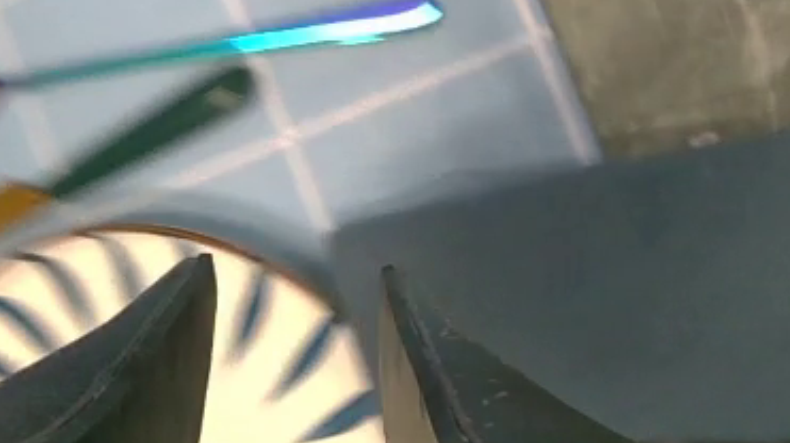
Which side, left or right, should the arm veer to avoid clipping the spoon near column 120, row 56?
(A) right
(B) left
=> (A)
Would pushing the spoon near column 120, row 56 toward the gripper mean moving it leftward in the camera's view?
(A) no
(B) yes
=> (A)
